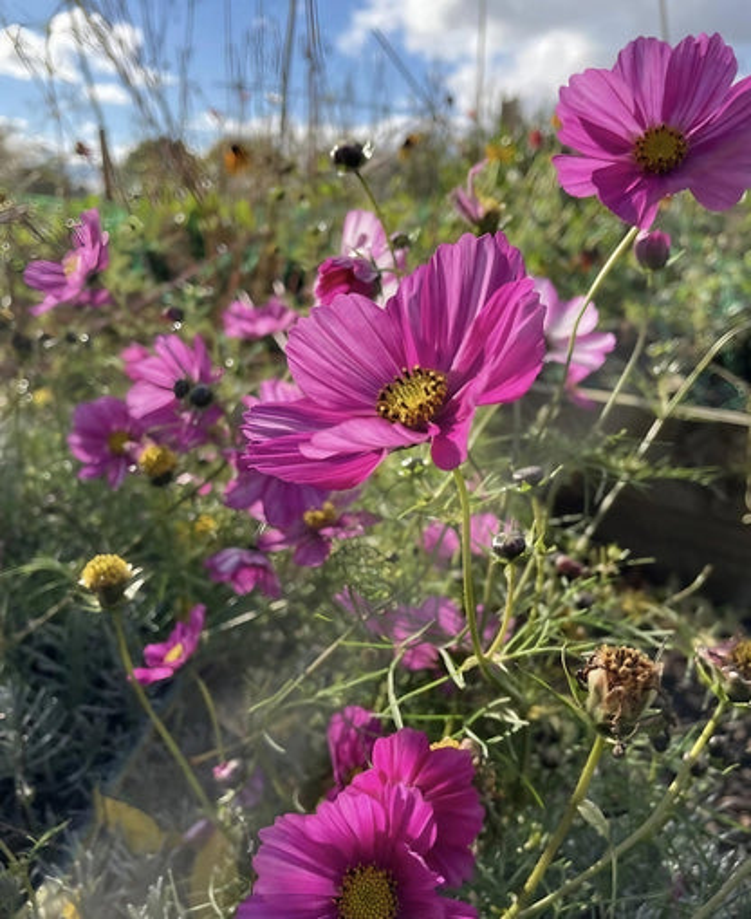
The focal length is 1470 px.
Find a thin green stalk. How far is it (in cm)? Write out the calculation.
Pixel: (468, 573)
Endpoints: (459, 470), (484, 676)
Apparent size = sqrt((484 - 459)^2 + (676 - 470)^2) = 208 px
Actual size ≈ 4.7 cm
Distance = focal length * actual size / apparent size = 1470 * 4.7 / 208 = 33.2 cm
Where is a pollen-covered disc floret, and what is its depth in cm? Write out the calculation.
Pixel: (412, 398)
Endpoints: (380, 414), (445, 380)
Apparent size = sqrt((445 - 380)^2 + (414 - 380)^2) = 73 px
Actual size ≈ 1.7 cm
Distance = focal length * actual size / apparent size = 1470 * 1.7 / 73 = 34.2 cm
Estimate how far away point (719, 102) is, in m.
0.34
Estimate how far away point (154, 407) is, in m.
0.49
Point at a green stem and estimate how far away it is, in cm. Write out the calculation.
Pixel: (645, 827)
Endpoints: (528, 918), (726, 703)
Apparent size = sqrt((726 - 528)^2 + (918 - 703)^2) = 292 px
Actual size ≈ 7.0 cm
Distance = focal length * actual size / apparent size = 1470 * 7.0 / 292 = 35.2 cm
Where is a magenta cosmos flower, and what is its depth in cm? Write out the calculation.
Pixel: (403, 367)
Endpoints: (248, 464), (529, 284)
Apparent size = sqrt((529 - 248)^2 + (464 - 284)^2) = 334 px
Actual size ≈ 7.5 cm
Distance = focal length * actual size / apparent size = 1470 * 7.5 / 334 = 33.0 cm
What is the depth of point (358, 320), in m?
0.34
